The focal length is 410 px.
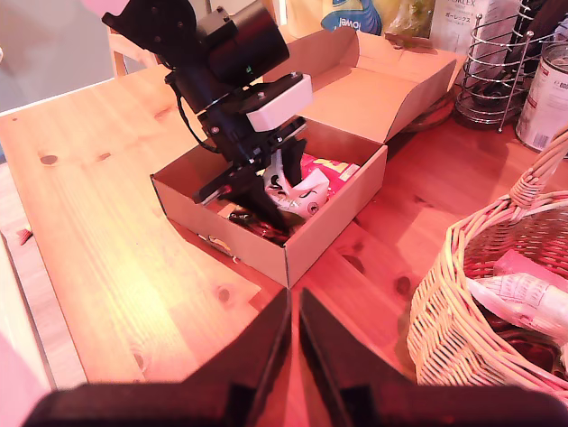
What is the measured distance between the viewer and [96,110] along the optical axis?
0.726 meters

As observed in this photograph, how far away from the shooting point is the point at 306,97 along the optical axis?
36.6 centimetres

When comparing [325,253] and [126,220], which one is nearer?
[325,253]

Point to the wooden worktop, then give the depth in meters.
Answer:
(111, 266), 0.461 meters

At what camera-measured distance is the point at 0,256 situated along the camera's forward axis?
46.8cm

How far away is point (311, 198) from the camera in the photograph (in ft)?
1.483

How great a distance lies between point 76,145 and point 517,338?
0.638 meters

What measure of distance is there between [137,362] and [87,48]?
184.2 cm

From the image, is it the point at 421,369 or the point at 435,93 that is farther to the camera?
the point at 435,93

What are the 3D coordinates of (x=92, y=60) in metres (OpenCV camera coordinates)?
(-0.864, -0.692, 1.864)

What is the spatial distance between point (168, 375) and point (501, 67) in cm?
58.2

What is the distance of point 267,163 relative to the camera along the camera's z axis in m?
0.428

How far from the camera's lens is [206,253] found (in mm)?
466

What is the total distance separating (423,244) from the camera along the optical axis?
1.498ft

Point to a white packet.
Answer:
(526, 294)

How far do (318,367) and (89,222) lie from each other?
1.622 feet

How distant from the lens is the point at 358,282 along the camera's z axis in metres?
0.425

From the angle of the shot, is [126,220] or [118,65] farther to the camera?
[118,65]

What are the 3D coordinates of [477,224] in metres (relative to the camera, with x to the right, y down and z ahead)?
(0.138, 0.008, 0.291)
